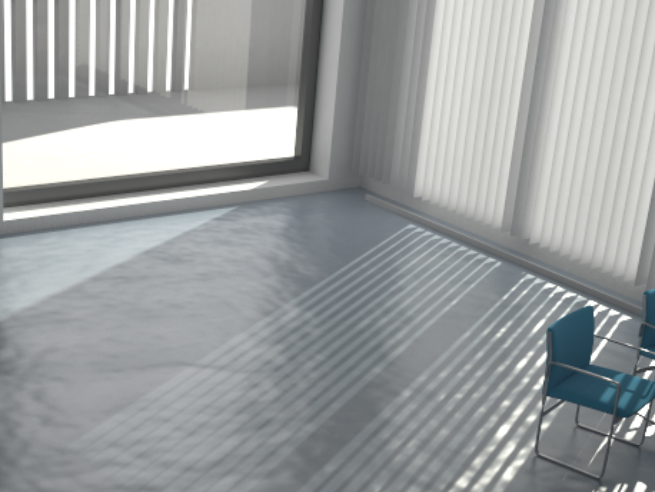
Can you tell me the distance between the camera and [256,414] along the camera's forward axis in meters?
6.77

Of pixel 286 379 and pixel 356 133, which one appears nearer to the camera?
pixel 286 379

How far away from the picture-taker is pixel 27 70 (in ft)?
30.6

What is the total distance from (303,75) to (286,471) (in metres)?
5.36

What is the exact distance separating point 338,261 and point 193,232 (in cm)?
116

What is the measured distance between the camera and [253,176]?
10.8 m

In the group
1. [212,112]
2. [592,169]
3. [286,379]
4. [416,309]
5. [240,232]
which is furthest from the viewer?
[212,112]

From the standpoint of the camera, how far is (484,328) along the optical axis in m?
8.26

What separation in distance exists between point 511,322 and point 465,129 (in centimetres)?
218

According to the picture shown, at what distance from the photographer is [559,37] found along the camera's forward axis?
363 inches

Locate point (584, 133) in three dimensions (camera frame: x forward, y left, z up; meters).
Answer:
(9.08, -1.82, 0.79)

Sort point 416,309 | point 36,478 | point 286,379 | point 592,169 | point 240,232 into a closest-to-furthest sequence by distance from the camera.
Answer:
point 36,478 < point 286,379 < point 416,309 < point 592,169 < point 240,232

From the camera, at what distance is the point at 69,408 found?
6.64m

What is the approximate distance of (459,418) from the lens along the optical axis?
693cm

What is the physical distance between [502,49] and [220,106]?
2.37 metres

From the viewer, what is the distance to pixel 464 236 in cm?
1000

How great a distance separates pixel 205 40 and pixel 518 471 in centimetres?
511

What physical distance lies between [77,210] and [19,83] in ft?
3.28

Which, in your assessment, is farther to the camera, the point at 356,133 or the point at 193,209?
the point at 356,133

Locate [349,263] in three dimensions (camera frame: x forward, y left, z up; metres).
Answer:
(9.26, -0.16, -0.13)

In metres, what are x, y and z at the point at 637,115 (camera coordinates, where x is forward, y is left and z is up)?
(8.74, -2.12, 0.89)

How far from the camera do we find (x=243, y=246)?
942 cm
